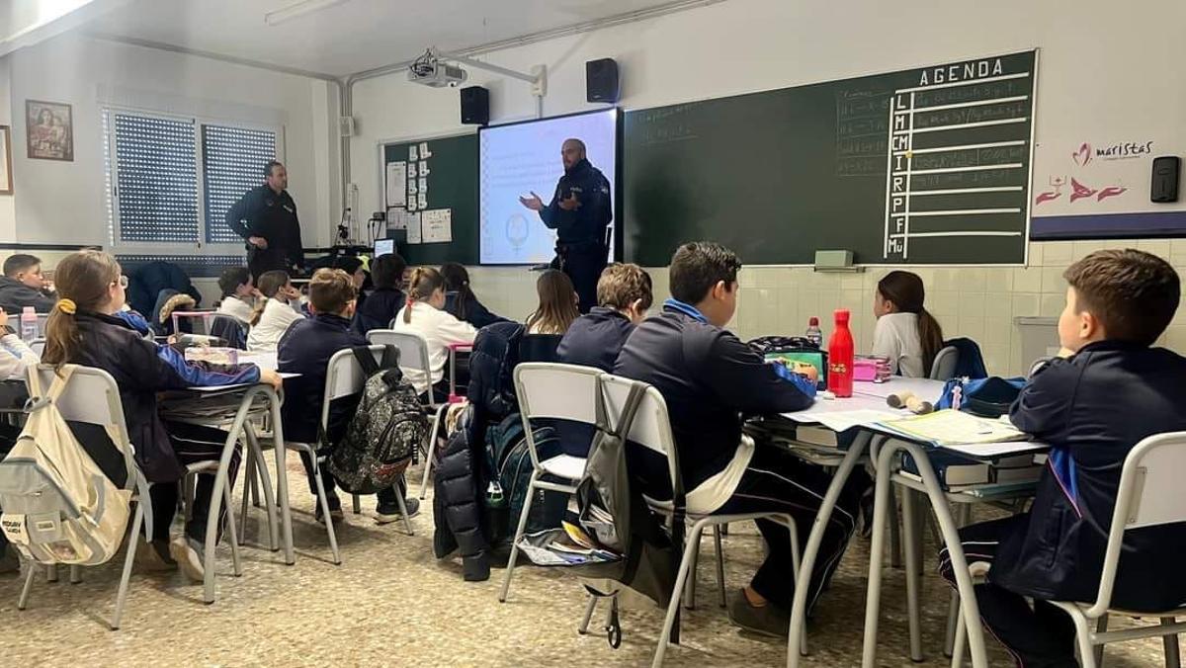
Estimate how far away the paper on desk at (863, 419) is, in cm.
212.9
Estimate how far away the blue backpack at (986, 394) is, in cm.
225.0
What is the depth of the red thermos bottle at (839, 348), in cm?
265.6
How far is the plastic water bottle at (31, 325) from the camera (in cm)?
394.9
